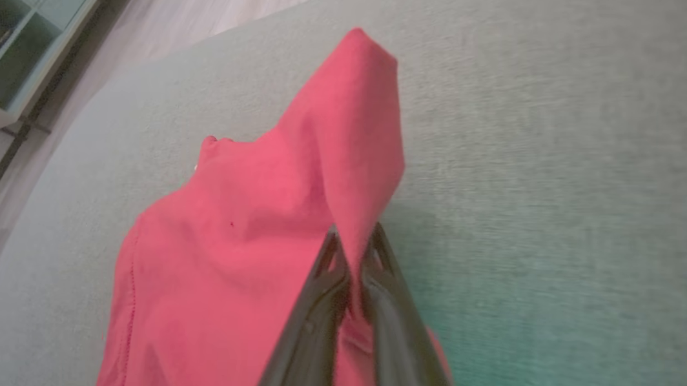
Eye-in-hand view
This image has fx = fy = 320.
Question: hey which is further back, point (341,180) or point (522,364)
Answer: Point (522,364).

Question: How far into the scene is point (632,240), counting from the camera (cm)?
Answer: 11.9cm.

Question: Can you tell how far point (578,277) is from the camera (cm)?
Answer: 12.2cm.

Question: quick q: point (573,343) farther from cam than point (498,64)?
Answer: No.

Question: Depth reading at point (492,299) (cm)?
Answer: 13.2cm.

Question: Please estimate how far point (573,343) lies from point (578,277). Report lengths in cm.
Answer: 2.5cm.

